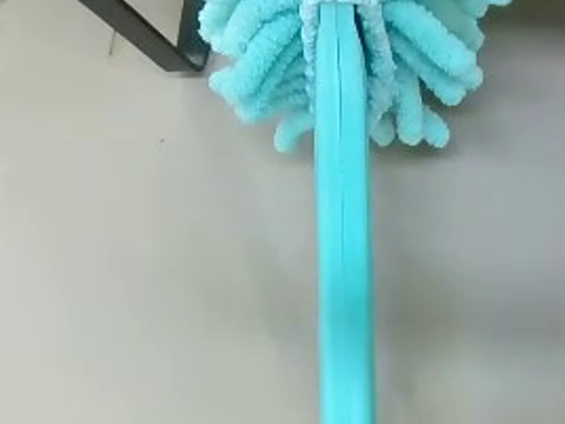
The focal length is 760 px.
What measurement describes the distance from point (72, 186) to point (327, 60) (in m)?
0.142

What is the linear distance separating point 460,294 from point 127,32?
0.398 ft

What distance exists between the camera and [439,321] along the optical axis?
0.213 metres

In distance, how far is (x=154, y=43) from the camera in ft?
0.727

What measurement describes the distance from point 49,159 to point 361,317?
16.7cm

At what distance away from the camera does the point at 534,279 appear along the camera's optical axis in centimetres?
20.8

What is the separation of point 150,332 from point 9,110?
0.103 metres

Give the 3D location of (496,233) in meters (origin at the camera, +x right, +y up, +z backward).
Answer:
(0.061, -0.005, -0.213)

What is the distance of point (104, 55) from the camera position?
0.860ft

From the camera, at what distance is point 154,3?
260mm

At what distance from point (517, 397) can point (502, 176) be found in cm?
6.4

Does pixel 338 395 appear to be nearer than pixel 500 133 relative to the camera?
Yes

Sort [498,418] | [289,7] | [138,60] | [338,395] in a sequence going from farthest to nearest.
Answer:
[138,60] > [498,418] > [289,7] > [338,395]

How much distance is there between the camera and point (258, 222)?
23.4 centimetres

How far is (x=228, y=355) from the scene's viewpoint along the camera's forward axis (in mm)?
230

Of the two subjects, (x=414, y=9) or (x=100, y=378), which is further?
(x=100, y=378)

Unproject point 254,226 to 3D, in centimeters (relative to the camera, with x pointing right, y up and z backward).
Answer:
(-0.9, -0.4, -23.4)

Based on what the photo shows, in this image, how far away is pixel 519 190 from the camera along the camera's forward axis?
21.3 cm

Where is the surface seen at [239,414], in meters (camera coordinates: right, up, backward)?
(-0.013, -0.061, -0.225)

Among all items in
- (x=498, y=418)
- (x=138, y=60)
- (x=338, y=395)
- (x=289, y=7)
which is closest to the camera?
(x=338, y=395)

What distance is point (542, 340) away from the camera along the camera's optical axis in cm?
20.4
